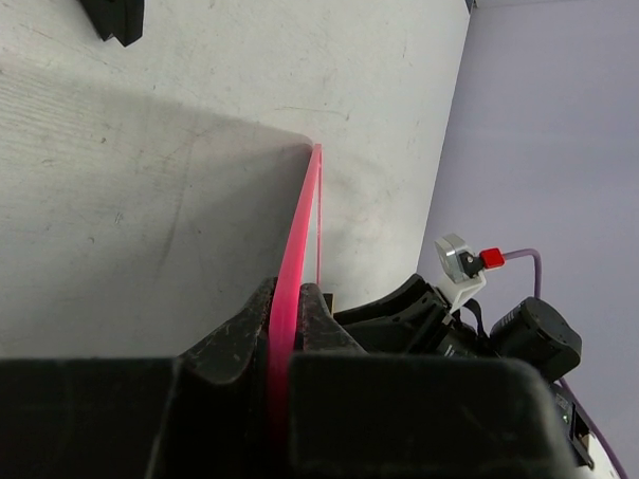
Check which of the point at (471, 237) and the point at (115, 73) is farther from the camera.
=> the point at (471, 237)
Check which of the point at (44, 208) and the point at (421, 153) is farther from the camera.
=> the point at (421, 153)
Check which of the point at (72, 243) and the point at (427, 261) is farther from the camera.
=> the point at (427, 261)
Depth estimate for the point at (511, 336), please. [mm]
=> 407 mm
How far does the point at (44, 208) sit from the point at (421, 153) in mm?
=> 596 mm
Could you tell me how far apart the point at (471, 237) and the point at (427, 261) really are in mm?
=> 94 mm
